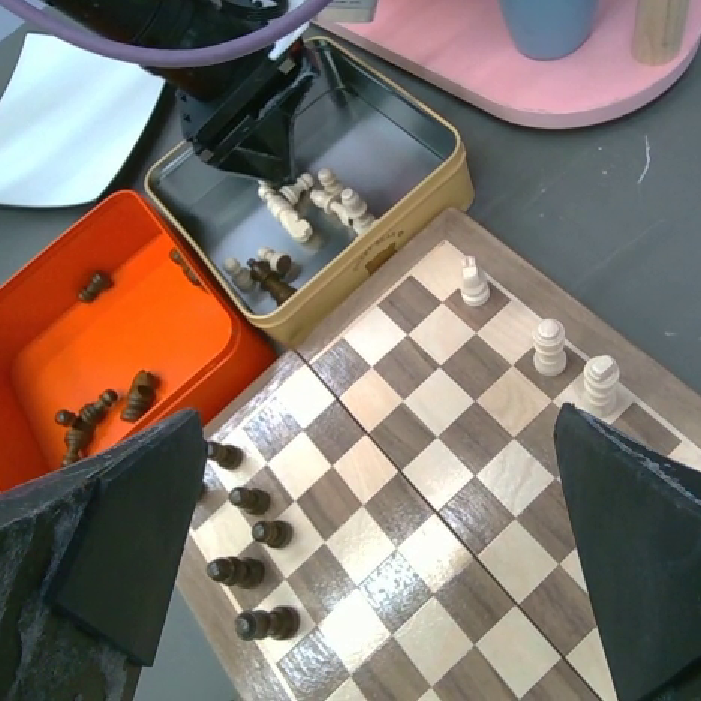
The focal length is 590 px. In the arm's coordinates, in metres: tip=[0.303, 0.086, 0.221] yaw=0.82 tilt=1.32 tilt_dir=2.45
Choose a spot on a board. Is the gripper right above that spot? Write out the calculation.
Board: at (516, 507)
Spot straight below the gripper: (468, 527)
Error right in the image ≈ 0.026 m
Error up in the image ≈ 0.009 m
Image right, in the arm's axes = (cos(yaw), sin(yaw)) = (cos(0.82), sin(0.82)) = (0.682, 0.731)
Image up, in the arm's axes = (-sin(yaw), cos(yaw)) = (-0.731, 0.682)
Move = error right × image right + error up × image up = 0.026 × (0.682, 0.731) + 0.009 × (-0.731, 0.682) = (0.011, 0.025) m
New position = tip + move = (0.303, 0.086) + (0.011, 0.025) = (0.314, 0.111) m
Length of the move = √(0.011² + 0.025²) = 0.027 m
Lined up (within 0.02 m)? 0.027 ≥ 0.02, so no
